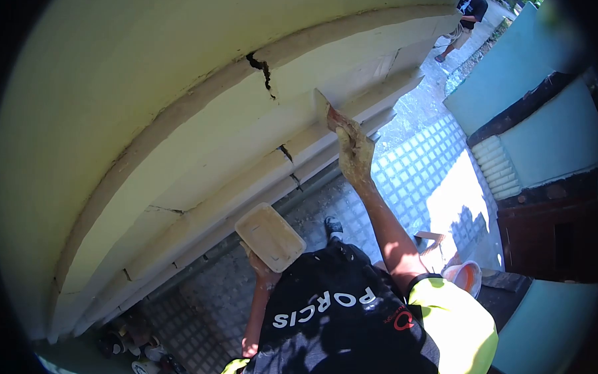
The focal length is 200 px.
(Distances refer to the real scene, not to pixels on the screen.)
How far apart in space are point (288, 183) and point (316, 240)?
2.716 ft

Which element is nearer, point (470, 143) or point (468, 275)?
point (468, 275)

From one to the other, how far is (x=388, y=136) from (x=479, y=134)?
39.46 inches

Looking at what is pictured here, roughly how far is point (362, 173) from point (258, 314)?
15.93 inches

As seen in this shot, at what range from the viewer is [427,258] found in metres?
0.985

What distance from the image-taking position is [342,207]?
1.529m

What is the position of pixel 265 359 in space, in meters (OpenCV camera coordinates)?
(-0.051, 0.250, 0.215)

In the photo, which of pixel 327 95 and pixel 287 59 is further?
pixel 327 95

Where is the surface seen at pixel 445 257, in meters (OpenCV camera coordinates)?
(0.921, 0.443, 0.983)

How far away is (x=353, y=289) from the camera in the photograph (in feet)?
1.136

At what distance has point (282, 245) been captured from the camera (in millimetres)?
516

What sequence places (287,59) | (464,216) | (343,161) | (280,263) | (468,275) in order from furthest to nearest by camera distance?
(464,216) > (468,275) > (280,263) > (343,161) > (287,59)

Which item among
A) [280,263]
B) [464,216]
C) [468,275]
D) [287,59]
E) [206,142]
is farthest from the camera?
[464,216]

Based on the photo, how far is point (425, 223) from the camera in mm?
1472

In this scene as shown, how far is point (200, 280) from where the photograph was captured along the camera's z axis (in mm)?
1367

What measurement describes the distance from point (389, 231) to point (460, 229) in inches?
66.68

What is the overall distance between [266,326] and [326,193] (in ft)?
4.236

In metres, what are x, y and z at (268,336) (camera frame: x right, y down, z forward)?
(-0.054, 0.254, 0.277)

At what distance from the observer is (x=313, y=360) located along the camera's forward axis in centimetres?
18.8

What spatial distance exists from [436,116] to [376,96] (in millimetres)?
1673

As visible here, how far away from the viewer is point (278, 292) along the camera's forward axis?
45.3cm

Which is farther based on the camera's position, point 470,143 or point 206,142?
point 470,143

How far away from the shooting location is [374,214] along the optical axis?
39.6cm
